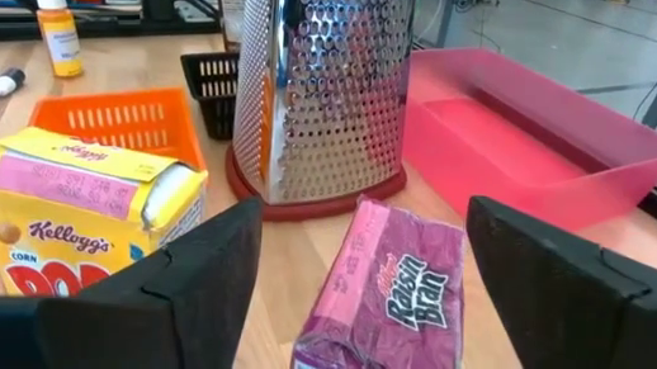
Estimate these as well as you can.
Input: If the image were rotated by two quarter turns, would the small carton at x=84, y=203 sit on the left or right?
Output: Right
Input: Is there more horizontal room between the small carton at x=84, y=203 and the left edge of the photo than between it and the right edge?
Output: No
